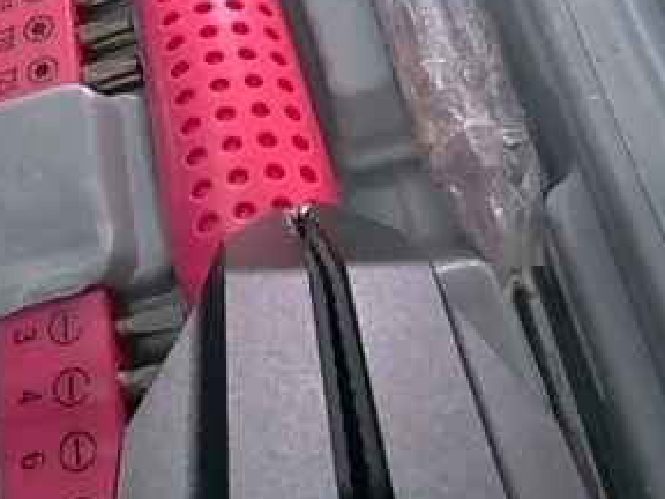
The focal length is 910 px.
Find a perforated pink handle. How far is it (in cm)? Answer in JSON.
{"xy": [241, 149], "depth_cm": 11.7}
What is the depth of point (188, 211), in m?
0.115
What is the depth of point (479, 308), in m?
0.105
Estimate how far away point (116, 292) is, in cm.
11.7
